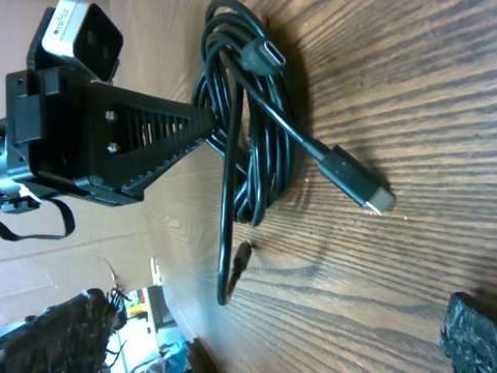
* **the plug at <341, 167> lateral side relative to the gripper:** right
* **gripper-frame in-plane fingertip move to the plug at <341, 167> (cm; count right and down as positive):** [2.1, -2.5]
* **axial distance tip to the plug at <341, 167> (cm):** 4.5
